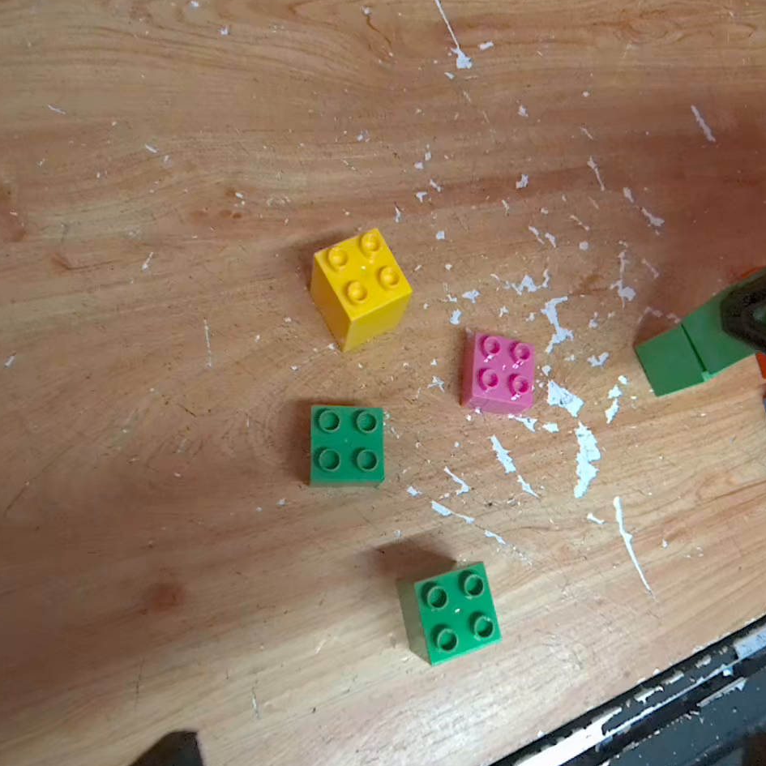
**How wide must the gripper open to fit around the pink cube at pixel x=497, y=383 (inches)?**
1.3

